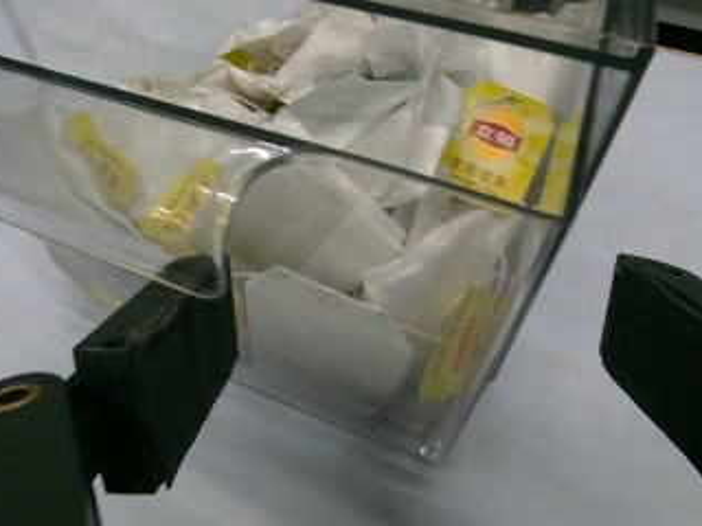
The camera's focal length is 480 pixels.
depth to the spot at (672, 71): 309 mm
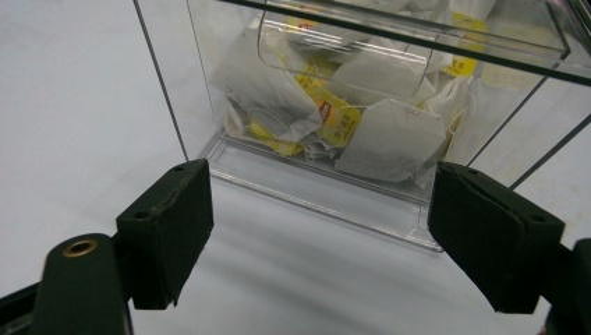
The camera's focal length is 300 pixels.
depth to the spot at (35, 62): 248 mm
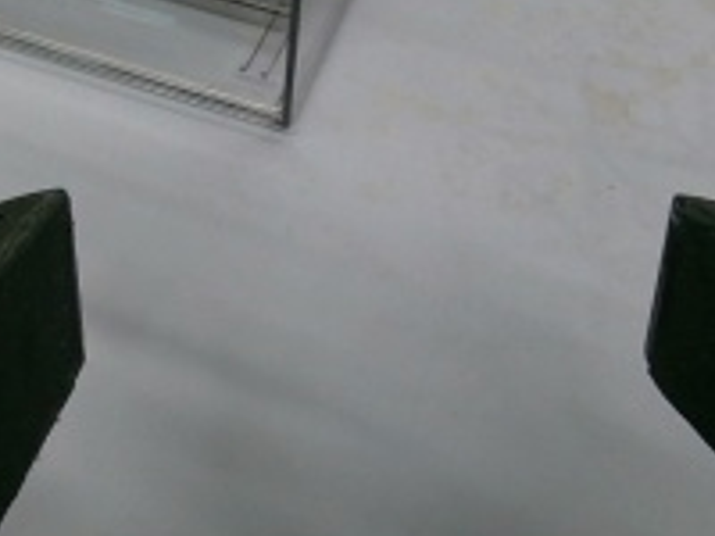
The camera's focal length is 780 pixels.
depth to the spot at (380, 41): 178 mm
